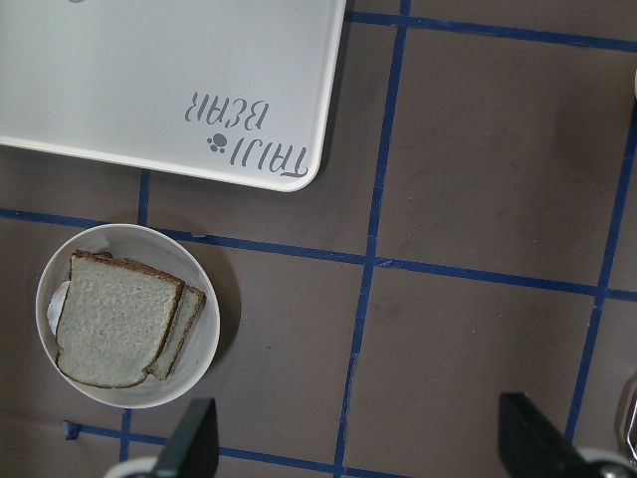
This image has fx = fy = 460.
[request] The point at (347, 69): more than 800 millimeters from the lens or not? Return a boolean.
[reply] False
[request] Next, the distance between the point at (329, 324) and the point at (475, 350). Reply in plain English.
[reply] My estimate is 155 millimeters.
[request] Which one's nearer, the point at (475, 350) or the point at (523, 418)? Reply in plain English.
[reply] The point at (523, 418) is in front.
[request] What's the camera's distance to the point at (138, 122)? Reply in plain English.
[reply] It's 478 millimeters away.
